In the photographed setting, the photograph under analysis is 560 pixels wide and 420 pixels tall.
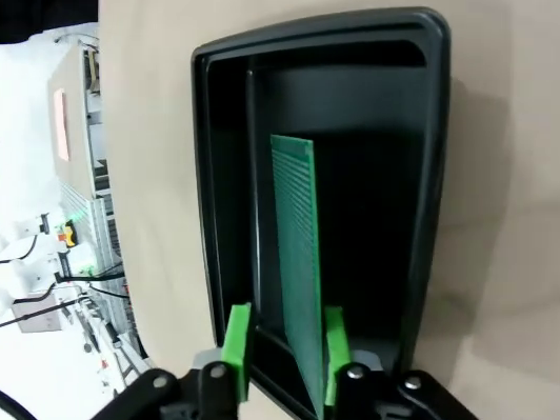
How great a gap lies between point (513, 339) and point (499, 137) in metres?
0.07

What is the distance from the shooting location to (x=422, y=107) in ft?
0.41

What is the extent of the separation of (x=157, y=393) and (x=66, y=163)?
1805 millimetres

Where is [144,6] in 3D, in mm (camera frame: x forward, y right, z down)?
(293, -122, -186)

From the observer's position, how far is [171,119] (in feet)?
0.94

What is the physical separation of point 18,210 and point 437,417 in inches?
120.75

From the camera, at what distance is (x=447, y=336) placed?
14.0 centimetres

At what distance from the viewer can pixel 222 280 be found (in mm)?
223

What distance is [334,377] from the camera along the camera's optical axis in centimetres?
10.3

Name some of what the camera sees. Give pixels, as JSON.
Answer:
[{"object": "tray", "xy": [422, 174]}, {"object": "BCB", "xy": [298, 246]}]

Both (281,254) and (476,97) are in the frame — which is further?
(281,254)

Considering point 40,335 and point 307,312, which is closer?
point 307,312

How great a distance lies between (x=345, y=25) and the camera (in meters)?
0.11

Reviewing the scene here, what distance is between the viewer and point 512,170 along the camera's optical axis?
0.356ft

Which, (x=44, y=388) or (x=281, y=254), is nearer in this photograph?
(x=281, y=254)

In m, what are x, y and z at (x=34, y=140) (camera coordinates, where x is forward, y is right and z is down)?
(2.422, -1.880, -0.551)

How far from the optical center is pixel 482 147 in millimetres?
115

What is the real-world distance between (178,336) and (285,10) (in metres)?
0.34
